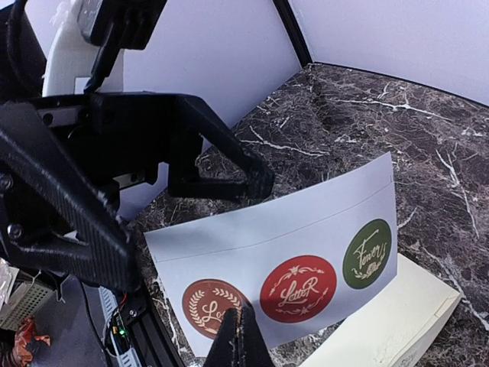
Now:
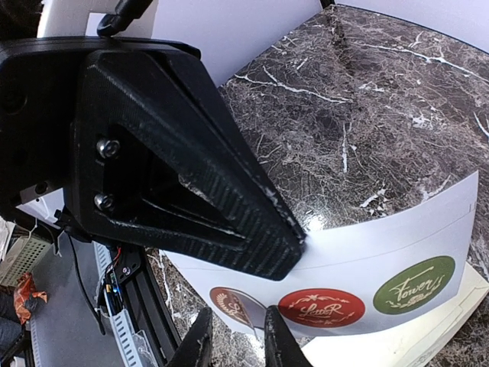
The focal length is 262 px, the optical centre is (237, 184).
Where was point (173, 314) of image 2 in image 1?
[179, 349]
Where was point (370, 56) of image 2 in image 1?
[344, 111]
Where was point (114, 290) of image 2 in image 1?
[121, 331]
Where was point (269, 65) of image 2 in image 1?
[255, 125]
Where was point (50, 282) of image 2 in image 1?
[52, 327]
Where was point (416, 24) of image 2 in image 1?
[384, 75]
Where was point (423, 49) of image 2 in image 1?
[390, 98]
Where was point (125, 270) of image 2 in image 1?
[132, 312]
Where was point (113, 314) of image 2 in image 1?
[120, 353]
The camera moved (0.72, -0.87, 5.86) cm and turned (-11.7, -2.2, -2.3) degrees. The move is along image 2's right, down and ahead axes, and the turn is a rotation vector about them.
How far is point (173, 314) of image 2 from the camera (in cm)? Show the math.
Same point in image 1: (179, 349)
Lens distortion: too large to triangulate
Estimated depth ≈ 34.1 cm
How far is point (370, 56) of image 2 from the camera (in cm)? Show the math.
Same point in image 1: (344, 111)
Lens distortion: too large to triangulate
Estimated depth ≈ 40.5 cm
